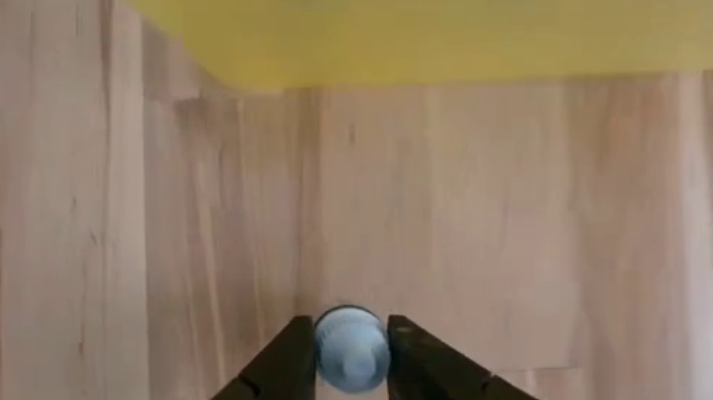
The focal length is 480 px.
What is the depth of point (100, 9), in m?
0.15
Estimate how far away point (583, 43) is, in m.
0.12
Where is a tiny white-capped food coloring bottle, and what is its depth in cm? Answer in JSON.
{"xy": [349, 347], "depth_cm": 9.7}
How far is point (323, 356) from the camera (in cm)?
9.9
